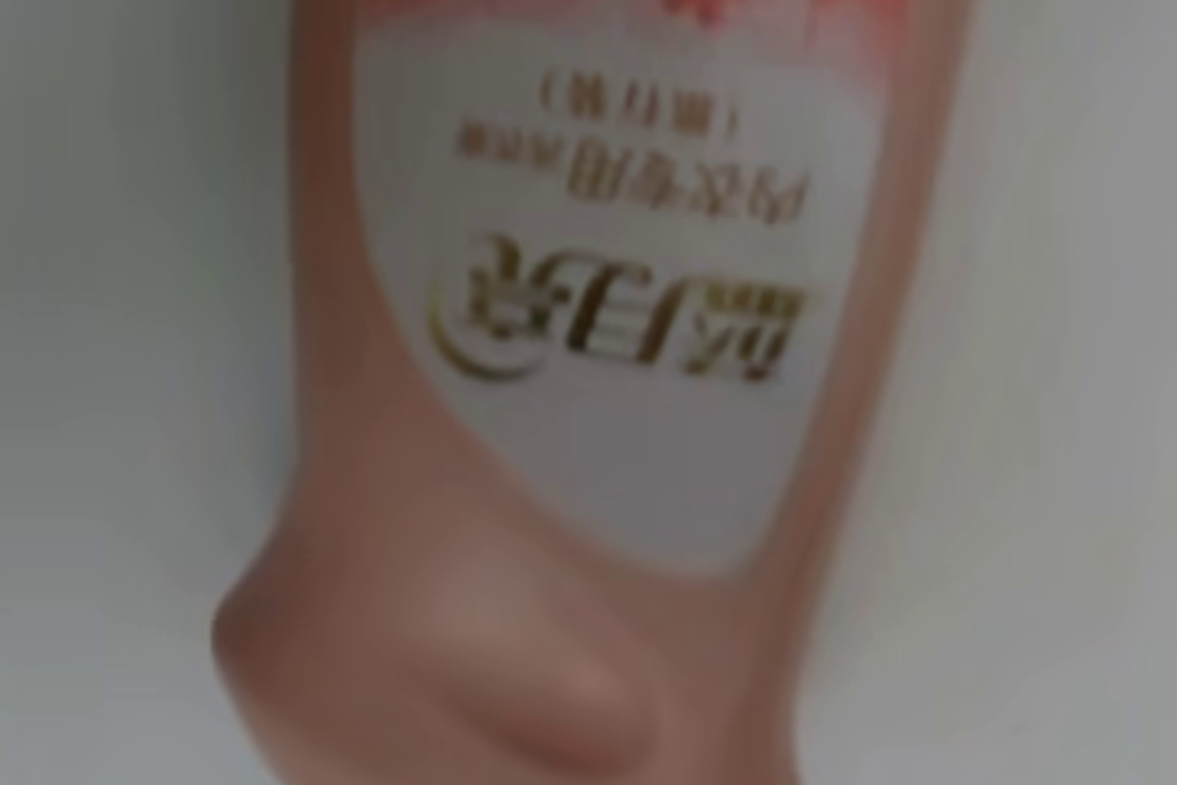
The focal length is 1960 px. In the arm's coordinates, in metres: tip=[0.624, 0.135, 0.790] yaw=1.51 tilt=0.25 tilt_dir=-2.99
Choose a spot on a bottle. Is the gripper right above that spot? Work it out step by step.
Bottle: at (630, 8)
Spot straight below the gripper: (599, 518)
Error right in the image ≈ 0.003 m
Error up in the image ≈ 0.039 m
Image right, in the arm's axes = (cos(yaw), sin(yaw)) = (cos(1.51), sin(1.51)) = (0.061, 0.998)
Image up, in the arm's axes = (-sin(yaw), cos(yaw)) = (-0.998, 0.061)
Move = error right × image right + error up × image up = 0.003 × (0.061, 0.998) + 0.039 × (-0.998, 0.061) = (-0.039, 0.005) m
New position = tip + move = (0.624, 0.135) + (-0.039, 0.005) = (0.585, 0.140) m
Length of the move = √((-0.039)² + 0.005²) = 0.039 m
Lined up (within 0.02 m)? 0.039 ≥ 0.02, so no
